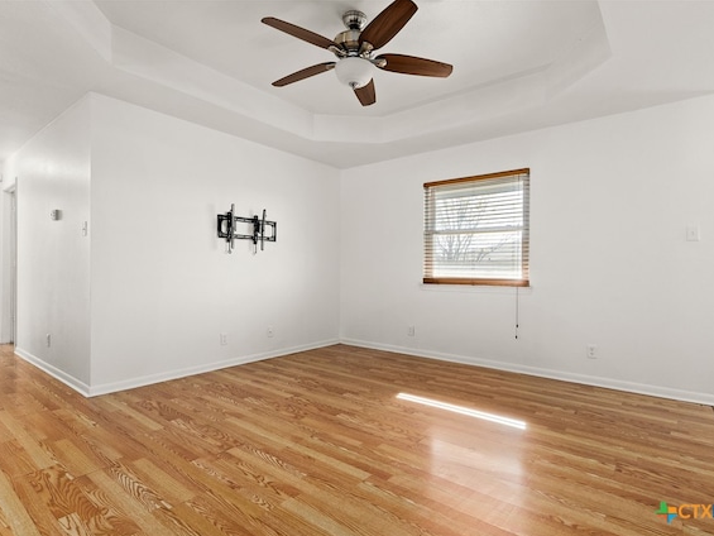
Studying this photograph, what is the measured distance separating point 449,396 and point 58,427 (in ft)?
9.44

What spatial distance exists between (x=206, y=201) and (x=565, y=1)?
3.52 meters

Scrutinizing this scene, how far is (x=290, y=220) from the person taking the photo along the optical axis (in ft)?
17.0

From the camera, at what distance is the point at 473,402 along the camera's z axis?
3.24m

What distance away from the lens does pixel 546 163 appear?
13.5 feet

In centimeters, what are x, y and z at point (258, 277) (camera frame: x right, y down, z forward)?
(-118, 11, 477)

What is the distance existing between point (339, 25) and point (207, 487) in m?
3.05

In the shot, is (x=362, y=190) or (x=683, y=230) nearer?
(x=683, y=230)

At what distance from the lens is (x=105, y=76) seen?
312 cm

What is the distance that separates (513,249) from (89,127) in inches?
167

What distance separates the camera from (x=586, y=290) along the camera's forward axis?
3.87m

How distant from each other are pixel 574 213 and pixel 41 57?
4632 mm

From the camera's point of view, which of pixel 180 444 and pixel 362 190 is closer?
pixel 180 444

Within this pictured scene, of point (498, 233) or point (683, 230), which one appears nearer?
point (683, 230)

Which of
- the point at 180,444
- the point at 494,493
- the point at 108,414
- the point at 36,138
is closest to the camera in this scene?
the point at 494,493

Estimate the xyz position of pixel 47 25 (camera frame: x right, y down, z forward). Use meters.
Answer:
(-1.91, -1.49, 2.48)

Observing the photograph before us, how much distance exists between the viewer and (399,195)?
5272 mm

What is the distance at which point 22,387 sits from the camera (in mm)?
3569

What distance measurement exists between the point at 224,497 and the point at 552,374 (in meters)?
3.37

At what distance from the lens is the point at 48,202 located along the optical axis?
13.7 feet

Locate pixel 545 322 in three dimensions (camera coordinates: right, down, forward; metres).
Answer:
(1.94, 0.57, 4.10)

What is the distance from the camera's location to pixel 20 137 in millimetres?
4556

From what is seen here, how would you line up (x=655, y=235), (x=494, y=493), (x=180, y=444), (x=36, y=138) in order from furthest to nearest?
1. (x=36, y=138)
2. (x=655, y=235)
3. (x=180, y=444)
4. (x=494, y=493)
